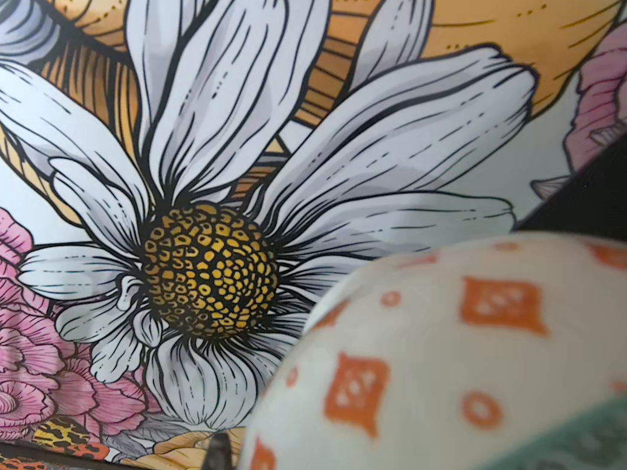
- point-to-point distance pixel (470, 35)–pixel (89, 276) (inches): 8.2
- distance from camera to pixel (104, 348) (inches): 10.0
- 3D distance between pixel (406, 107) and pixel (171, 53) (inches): 3.7
